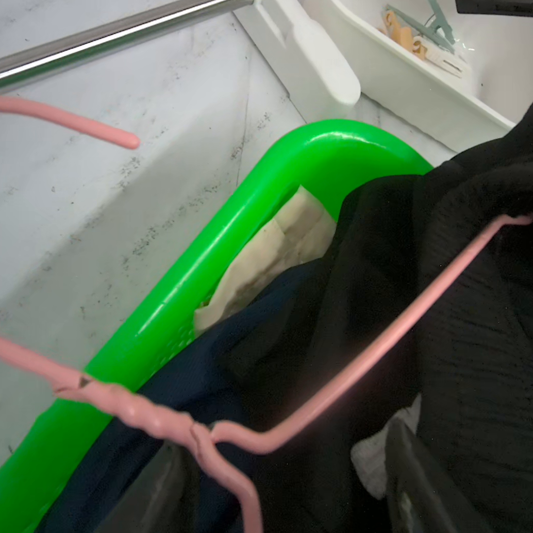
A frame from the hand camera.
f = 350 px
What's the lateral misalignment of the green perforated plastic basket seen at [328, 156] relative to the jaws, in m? Right: 0.018 meters.
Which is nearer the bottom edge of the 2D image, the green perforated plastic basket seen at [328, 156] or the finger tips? The finger tips.
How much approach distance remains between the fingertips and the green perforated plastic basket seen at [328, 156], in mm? About 124 millimeters.
